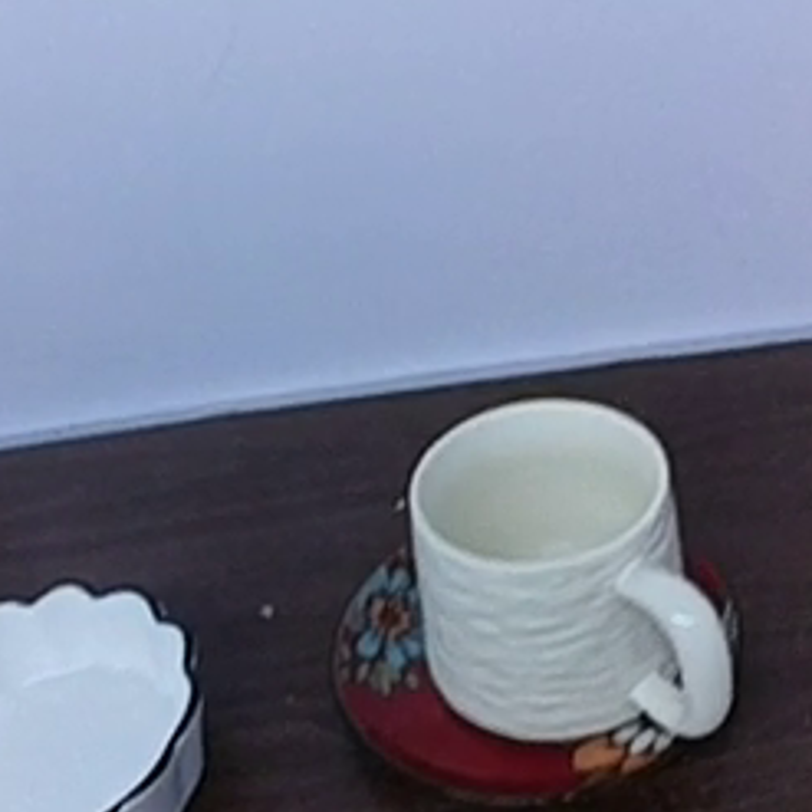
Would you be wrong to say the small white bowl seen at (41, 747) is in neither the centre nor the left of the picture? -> yes
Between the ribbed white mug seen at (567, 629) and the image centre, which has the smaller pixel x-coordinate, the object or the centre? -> the centre
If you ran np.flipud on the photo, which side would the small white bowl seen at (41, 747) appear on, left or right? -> left
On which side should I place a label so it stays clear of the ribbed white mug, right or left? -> left
